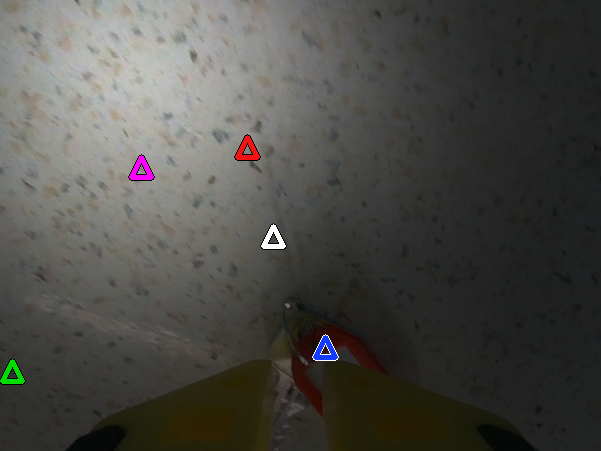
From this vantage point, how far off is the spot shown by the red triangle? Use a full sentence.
The camera is separated from the spot shown by the red triangle by 110 mm.
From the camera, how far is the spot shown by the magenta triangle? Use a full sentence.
Looking through the camera, the spot shown by the magenta triangle is about 112 mm away.
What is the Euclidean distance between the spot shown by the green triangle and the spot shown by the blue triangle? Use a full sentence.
Between the spot shown by the green triangle and the spot shown by the blue triangle, the distance is 93 mm.
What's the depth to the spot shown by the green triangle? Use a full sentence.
The camera's distance to the spot shown by the green triangle comes out to 123 mm.
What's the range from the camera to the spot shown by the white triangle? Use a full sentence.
The photo places the spot shown by the white triangle at a depth of 113 mm.
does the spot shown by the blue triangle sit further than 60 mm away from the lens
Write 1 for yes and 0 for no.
1
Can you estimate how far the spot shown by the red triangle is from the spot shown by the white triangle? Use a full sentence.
A straight line from the spot shown by the white triangle to the spot shown by the red triangle would be 24 mm long.
